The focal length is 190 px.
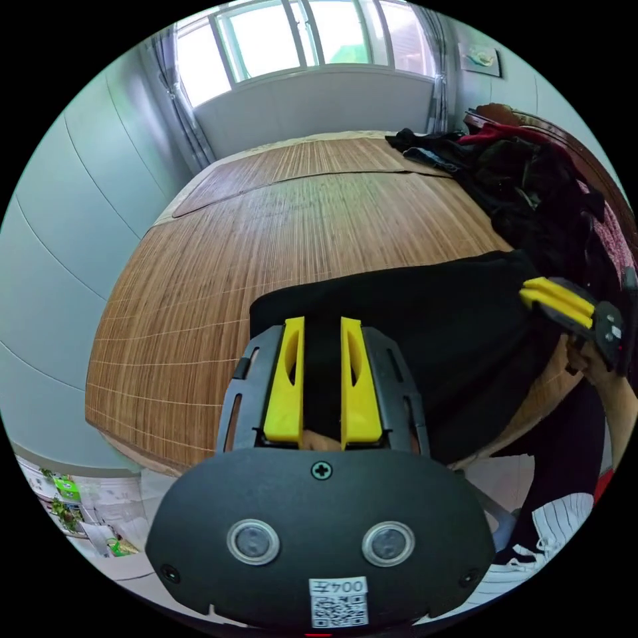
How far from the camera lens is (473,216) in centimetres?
41.0

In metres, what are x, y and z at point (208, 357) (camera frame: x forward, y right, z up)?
(0.309, -0.213, -0.060)

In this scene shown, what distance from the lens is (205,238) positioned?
48.8 cm

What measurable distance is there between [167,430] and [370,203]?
721 mm

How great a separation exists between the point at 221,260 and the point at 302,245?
0.21 metres

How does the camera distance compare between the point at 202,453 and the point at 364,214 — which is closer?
the point at 202,453

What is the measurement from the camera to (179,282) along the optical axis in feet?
1.37

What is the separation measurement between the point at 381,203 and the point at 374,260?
239 mm

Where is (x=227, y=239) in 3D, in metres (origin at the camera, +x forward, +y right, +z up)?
(0.461, -0.270, 0.242)

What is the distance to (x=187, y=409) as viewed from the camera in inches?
10.59

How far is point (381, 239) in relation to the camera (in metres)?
0.39

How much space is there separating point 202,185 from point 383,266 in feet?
3.78

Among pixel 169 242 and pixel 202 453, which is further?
pixel 169 242

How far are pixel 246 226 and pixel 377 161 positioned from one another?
63.3cm

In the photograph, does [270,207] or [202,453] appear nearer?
[202,453]

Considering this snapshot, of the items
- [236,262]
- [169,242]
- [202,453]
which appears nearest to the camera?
[202,453]

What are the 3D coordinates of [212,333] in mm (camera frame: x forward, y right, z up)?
(331, -216, -17)

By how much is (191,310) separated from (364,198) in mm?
547

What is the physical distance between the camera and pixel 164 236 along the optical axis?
57.5 centimetres

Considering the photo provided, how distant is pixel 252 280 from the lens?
14.82 inches

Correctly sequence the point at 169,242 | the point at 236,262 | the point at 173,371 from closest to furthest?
the point at 173,371
the point at 236,262
the point at 169,242

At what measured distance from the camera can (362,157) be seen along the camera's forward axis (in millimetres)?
633

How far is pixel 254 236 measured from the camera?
445 millimetres
